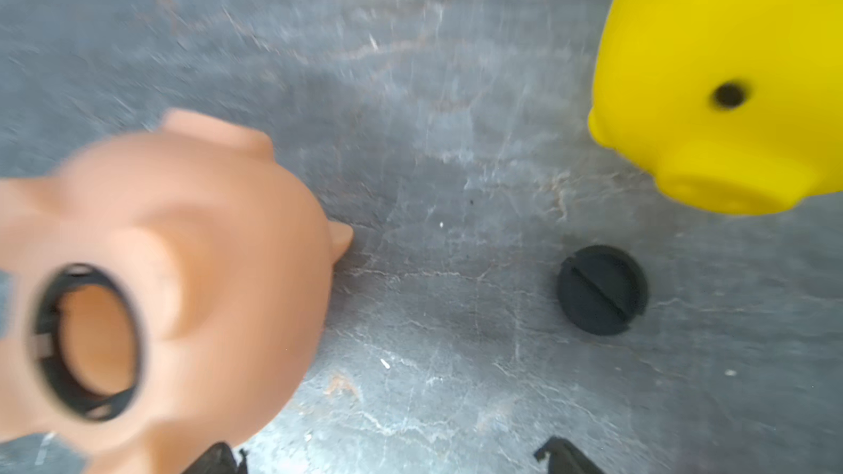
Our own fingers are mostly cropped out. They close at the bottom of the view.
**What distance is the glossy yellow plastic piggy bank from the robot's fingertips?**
approximately 131 mm

